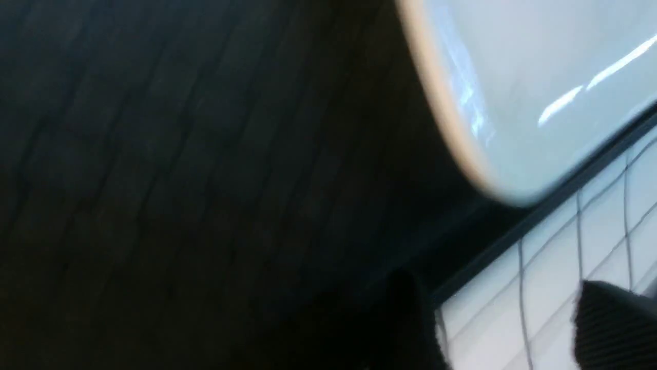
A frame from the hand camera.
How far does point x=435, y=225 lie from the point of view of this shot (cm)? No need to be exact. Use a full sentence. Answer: Looking through the camera, point x=435, y=225 is about 14 cm away.
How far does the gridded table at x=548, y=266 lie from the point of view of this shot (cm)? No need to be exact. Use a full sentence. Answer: Looking through the camera, the gridded table at x=548, y=266 is about 20 cm away.
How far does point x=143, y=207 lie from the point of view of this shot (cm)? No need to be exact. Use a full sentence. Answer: Looking through the camera, point x=143, y=207 is about 9 cm away.
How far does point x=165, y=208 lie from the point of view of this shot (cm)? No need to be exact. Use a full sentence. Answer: Looking through the camera, point x=165, y=208 is about 9 cm away.
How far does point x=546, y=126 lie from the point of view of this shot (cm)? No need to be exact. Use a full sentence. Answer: Looking through the camera, point x=546, y=126 is about 17 cm away.
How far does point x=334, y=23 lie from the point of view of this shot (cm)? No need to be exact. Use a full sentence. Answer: Looking through the camera, point x=334, y=23 is about 11 cm away.
